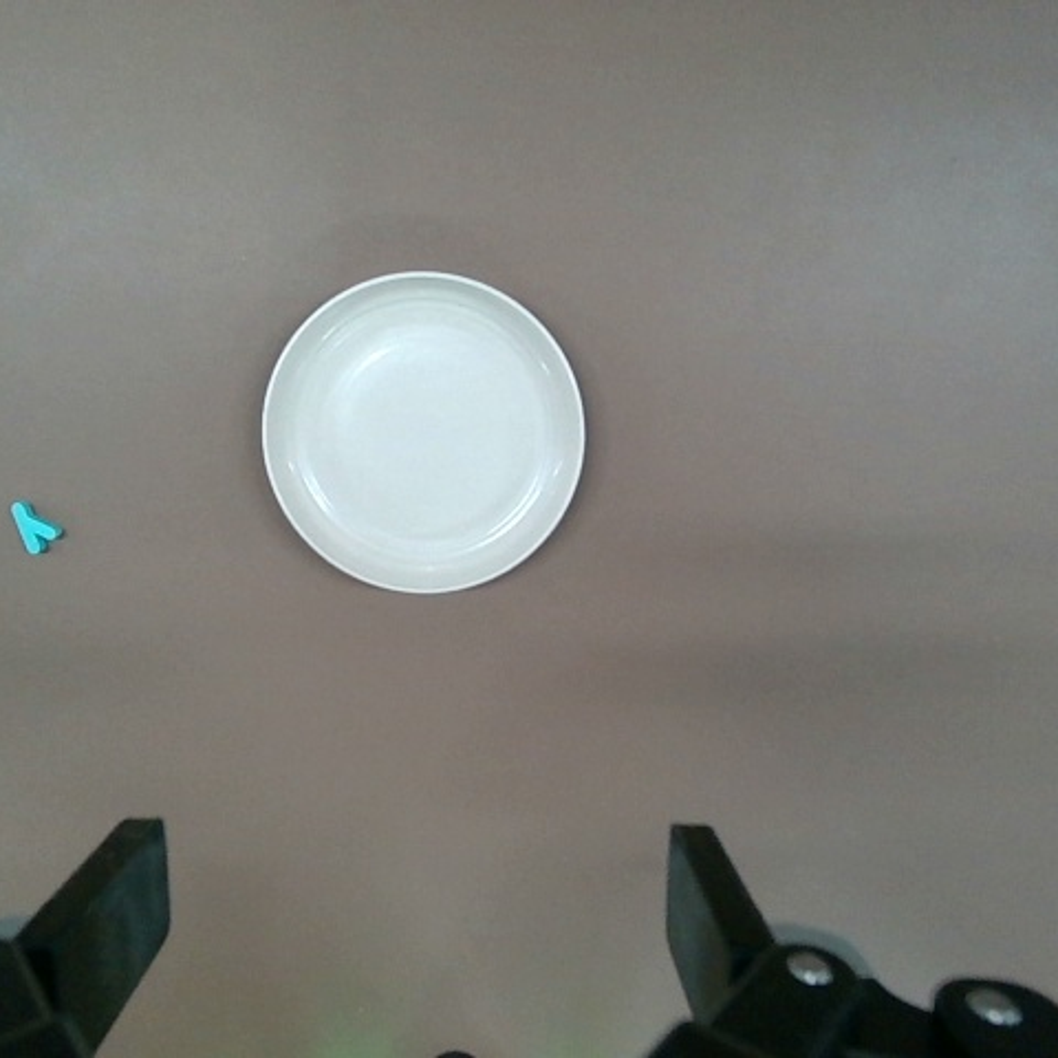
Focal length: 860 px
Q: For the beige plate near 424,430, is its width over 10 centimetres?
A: yes
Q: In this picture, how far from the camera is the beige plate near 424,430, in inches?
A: around 21.5 inches
